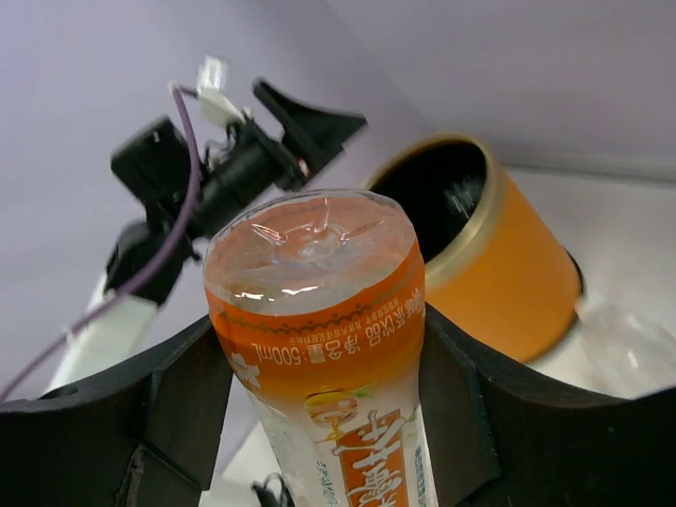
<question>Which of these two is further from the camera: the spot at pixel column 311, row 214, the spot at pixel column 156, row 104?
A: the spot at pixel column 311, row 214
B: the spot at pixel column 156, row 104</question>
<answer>B</answer>
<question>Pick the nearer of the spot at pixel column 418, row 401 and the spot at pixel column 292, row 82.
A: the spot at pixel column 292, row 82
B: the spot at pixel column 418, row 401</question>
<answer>B</answer>
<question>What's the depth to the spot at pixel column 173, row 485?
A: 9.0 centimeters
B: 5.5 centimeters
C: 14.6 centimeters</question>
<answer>A</answer>
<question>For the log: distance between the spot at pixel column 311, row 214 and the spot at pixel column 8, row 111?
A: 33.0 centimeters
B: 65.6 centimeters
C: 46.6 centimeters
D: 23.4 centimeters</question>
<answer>B</answer>
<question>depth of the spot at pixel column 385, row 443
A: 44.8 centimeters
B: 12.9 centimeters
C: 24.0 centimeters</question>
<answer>B</answer>
